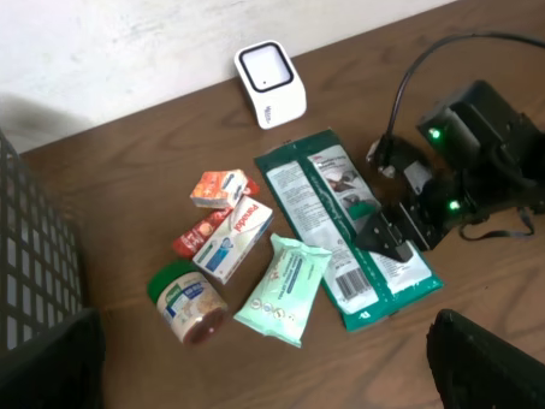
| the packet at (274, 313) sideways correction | Right by 0.014 m. |
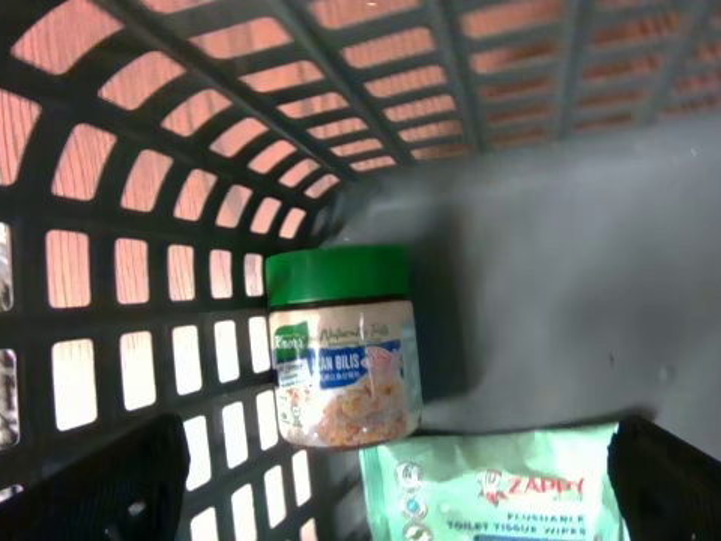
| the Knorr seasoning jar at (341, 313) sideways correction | Left by 0.021 m. |
